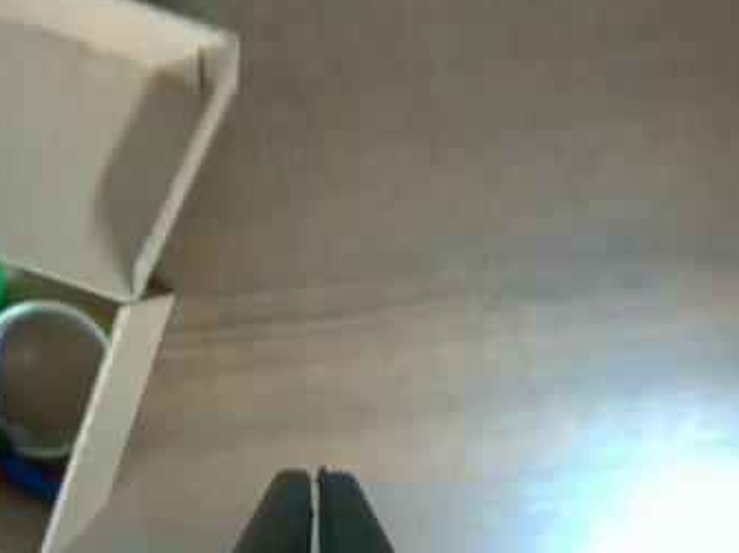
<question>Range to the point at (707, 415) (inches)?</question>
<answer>~17.6 inches.</answer>
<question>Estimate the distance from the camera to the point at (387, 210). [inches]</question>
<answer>~17.1 inches.</answer>
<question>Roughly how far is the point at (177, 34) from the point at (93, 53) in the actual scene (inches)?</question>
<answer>~2.2 inches.</answer>
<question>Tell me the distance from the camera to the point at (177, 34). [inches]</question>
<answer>~13.7 inches.</answer>
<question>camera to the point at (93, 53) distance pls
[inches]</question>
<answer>~14.5 inches.</answer>
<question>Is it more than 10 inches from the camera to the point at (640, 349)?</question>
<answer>Yes.</answer>
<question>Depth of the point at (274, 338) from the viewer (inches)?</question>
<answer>~17.0 inches.</answer>
